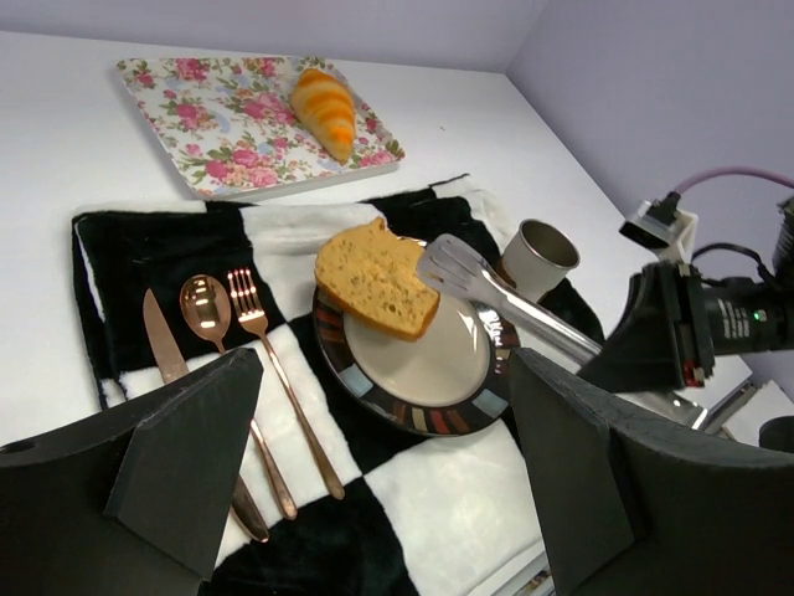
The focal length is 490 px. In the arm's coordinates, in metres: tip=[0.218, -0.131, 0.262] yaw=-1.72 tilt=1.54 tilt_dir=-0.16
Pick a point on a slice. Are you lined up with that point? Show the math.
Slice: pixel (365, 267)
Spot straight below the gripper: (250, 530)
Offset right in the picture ≈ 0.058 m
Offset up in the picture ≈ 0.220 m
Picture right, in the arm's axes = (cos(yaw), sin(yaw)) = (cos(-1.72), sin(-1.72)) = (-0.149, -0.989)
Picture up, in the arm's axes = (-sin(yaw), cos(yaw)) = (0.989, -0.149)
Move = offset right × picture right + offset up × picture up = 0.058 × (-0.149, -0.989) + 0.220 × (0.989, -0.149) = (0.209, -0.090) m
New position = tip + move = (0.218, -0.131) + (0.209, -0.090) = (0.427, -0.221) m
Distance to move = √(0.209² + (-0.090)²) = 0.228 m
Lined up (within 0.02 m)? 0.228 ≥ 0.02, so no
